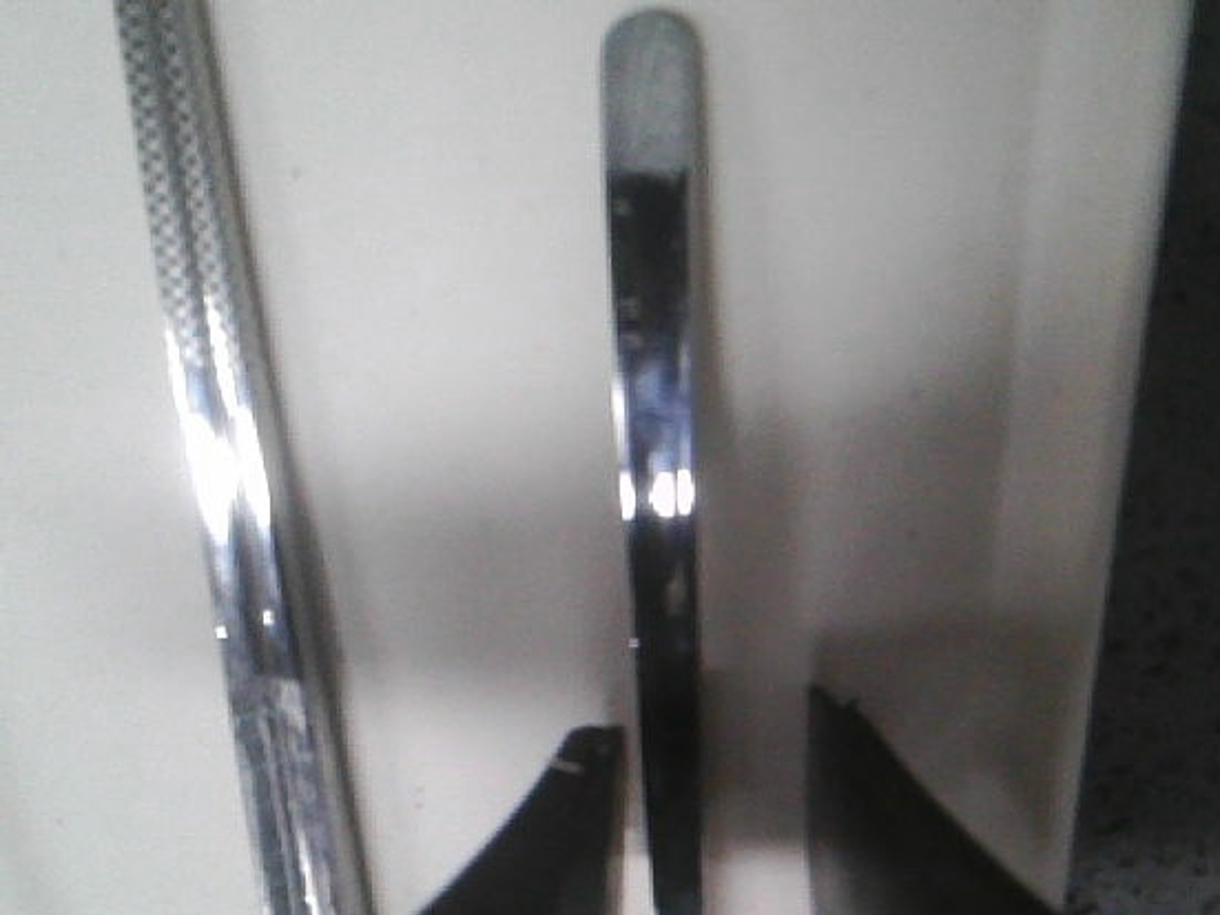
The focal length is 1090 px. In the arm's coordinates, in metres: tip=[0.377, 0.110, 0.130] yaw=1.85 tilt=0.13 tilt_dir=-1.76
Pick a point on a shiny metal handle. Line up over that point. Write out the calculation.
Shiny metal handle: at (297, 818)
Spot straight below the gripper: (741, 742)
Gap right in the image ≈ -0.056 m
Gap up in the image ≈ -0.012 m
Image right, in the arm's axes = (cos(yaw), sin(yaw)) = (cos(1.85), sin(1.85)) = (-0.276, 0.961)
Image up, in the arm's axes = (-sin(yaw), cos(yaw)) = (-0.961, -0.276)
Move = gap right × image right + gap up × image up = -0.056 × (-0.276, 0.961) + (-0.012) × (-0.961, -0.276) = (0.027, -0.051) m
New position = tip + move = (0.377, 0.110) + (0.027, -0.051) = (0.404, 0.059) m
Length of the move = √(0.027² + (-0.051)²) = 0.058 m
Lined up already (within 0.02 m)? 0.058 ≥ 0.02, so no
